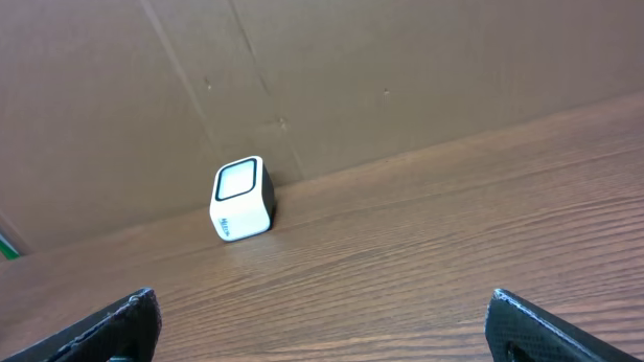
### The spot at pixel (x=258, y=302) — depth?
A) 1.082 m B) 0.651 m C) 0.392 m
C

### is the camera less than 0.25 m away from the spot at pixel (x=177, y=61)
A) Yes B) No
B

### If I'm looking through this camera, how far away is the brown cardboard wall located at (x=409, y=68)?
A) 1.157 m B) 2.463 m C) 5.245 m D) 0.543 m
D

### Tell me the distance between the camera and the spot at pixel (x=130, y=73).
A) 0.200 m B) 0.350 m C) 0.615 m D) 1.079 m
C

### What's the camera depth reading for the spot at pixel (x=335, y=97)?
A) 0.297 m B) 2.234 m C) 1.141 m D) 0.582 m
D

